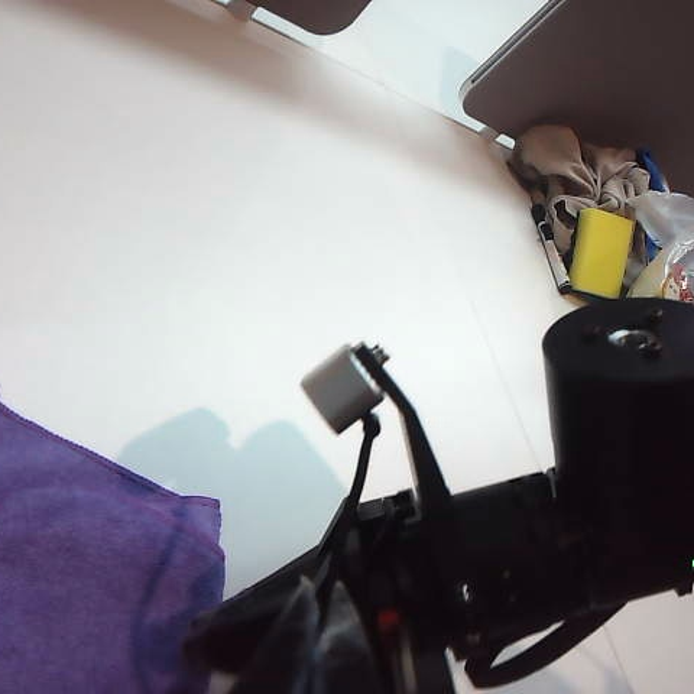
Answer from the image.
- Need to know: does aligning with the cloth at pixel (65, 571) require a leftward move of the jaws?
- Yes.
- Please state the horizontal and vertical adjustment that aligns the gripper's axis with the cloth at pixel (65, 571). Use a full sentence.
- Aligning the claw with the cloth at pixel (65, 571) in the gripper's own frame takes 131 millimetres left and 144 millimetres down.
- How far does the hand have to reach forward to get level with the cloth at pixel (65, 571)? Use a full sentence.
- The forward offset of the cloth at pixel (65, 571) from the gripper's fingertips along the approach axis is 138 millimetres.
